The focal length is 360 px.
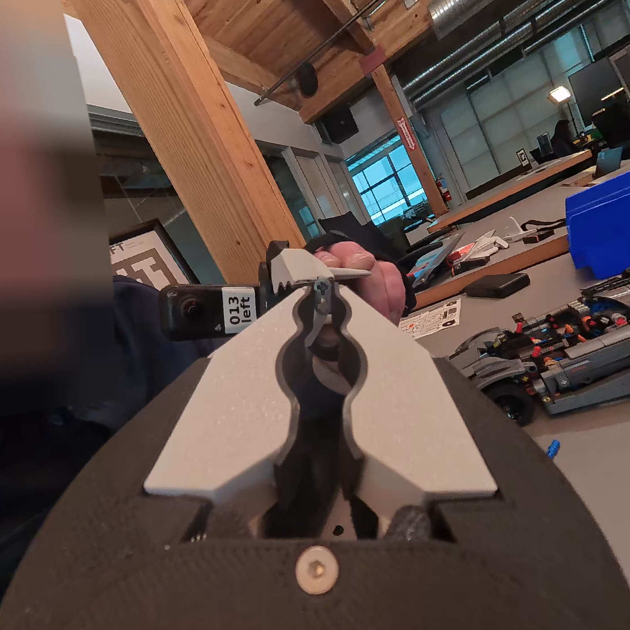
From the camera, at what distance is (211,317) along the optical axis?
0.29 meters

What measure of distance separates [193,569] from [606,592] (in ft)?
0.19

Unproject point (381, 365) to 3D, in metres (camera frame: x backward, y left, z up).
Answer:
(-0.092, -0.017, -0.013)

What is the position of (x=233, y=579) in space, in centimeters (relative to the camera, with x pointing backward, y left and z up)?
(-4.8, 1.1, -3.6)

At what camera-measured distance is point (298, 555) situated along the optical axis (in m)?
0.05

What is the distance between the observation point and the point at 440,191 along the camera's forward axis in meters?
4.89

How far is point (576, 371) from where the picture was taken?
277 mm

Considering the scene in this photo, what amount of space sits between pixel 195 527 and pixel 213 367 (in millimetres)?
40

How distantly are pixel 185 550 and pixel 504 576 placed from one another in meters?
0.04

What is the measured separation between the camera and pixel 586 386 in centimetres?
28.7

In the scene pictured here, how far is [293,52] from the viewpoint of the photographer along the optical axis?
175.23 inches

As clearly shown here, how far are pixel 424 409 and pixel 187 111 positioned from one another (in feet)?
2.96

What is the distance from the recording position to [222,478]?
0.07 meters

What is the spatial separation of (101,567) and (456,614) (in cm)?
5.0

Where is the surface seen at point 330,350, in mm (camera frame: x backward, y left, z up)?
(-252, -11, -26)

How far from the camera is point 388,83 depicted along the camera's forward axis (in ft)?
15.27

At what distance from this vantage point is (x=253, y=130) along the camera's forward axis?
3964mm
